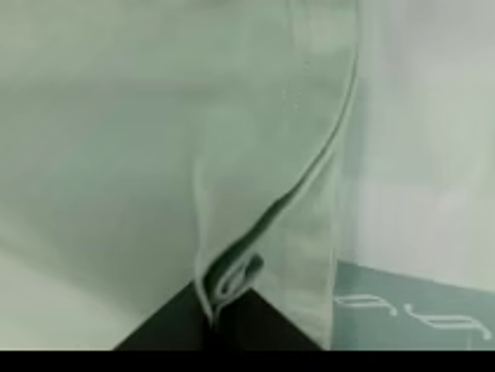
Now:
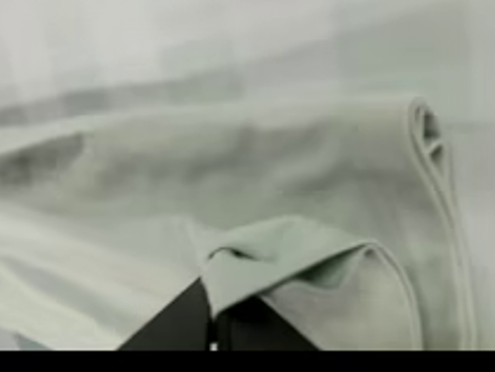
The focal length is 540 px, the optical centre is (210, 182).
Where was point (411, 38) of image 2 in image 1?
out of view
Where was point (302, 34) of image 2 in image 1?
out of view
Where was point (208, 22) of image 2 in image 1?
out of view
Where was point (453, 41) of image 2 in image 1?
out of view
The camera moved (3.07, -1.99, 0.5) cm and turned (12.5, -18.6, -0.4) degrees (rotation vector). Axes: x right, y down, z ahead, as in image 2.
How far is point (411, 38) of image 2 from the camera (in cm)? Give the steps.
Same point in image 1: out of view, so can't triangulate
Estimated depth: about 15.9 cm
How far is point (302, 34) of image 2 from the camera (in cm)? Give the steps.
Same point in image 1: out of view, so can't triangulate
Estimated depth: about 18.3 cm
